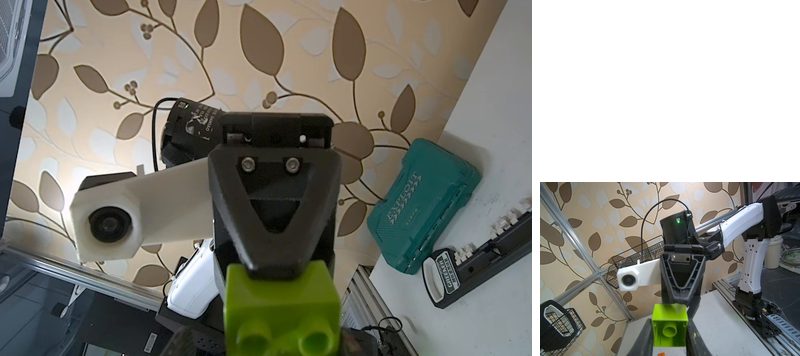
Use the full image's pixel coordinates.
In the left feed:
Operator: What's the hand-relative offset to the brick located at <283, 346> in millimetres?
Robot: Expressed in the hand's own frame, the displacement to the brick located at <283, 346> is 5 millimeters to the right, 11 millimeters up and 7 millimeters back.
